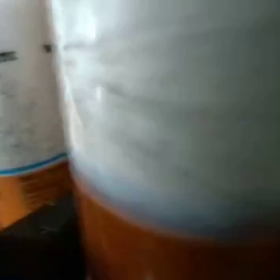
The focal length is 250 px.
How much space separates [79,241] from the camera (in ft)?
0.23

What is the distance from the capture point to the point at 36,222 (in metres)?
0.06

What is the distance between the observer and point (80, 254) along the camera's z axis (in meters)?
0.07

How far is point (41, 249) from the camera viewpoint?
50 millimetres

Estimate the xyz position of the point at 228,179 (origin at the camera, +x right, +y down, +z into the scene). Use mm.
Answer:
(26, 12, 74)

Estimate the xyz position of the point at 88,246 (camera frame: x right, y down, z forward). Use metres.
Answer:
(-0.016, 0.034, 0.079)

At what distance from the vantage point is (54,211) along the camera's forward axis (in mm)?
68

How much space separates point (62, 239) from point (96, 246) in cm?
1.6

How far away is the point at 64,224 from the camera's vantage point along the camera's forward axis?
0.06m

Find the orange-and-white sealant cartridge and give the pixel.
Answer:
(201, 156)

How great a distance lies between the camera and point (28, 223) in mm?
62

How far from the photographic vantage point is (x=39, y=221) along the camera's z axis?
0.206ft
